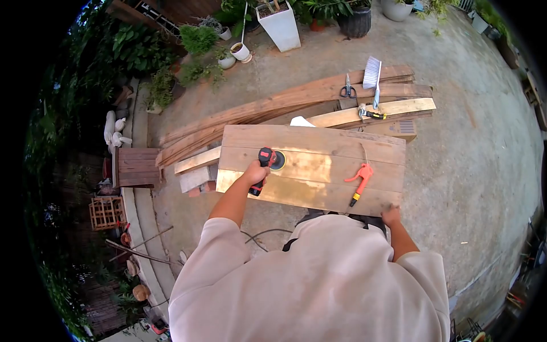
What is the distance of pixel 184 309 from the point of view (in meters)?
0.166

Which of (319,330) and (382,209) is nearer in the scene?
(319,330)

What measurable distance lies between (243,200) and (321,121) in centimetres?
63.4

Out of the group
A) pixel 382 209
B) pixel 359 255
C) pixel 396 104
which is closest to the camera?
pixel 359 255

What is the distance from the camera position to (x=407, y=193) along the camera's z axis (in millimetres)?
1160

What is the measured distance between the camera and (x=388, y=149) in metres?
0.674

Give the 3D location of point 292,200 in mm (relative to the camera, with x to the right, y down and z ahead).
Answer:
(14, 93, 798)

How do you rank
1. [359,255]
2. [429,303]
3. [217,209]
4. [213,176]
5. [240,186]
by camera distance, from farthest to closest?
[213,176] > [240,186] > [217,209] > [359,255] > [429,303]

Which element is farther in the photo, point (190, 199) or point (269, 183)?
point (190, 199)

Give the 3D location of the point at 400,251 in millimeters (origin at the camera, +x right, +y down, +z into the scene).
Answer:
(321, 208, 401)

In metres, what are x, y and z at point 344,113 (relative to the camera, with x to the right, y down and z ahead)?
(0.297, -0.358, 0.866)

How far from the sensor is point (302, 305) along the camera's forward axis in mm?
197

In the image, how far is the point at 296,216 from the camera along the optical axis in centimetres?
150.5

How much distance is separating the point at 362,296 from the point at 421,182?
4.427 ft

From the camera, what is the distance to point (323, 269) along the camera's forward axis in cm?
27.3

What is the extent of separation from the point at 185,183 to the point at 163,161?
262mm

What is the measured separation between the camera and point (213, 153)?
1.140 m

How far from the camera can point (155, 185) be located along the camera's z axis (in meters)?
2.179

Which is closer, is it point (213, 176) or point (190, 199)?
point (213, 176)

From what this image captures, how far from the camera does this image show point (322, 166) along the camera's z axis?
0.759 m

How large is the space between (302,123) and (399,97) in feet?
2.042

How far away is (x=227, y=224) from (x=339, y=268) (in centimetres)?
28.1

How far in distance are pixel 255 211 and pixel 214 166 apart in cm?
60.8
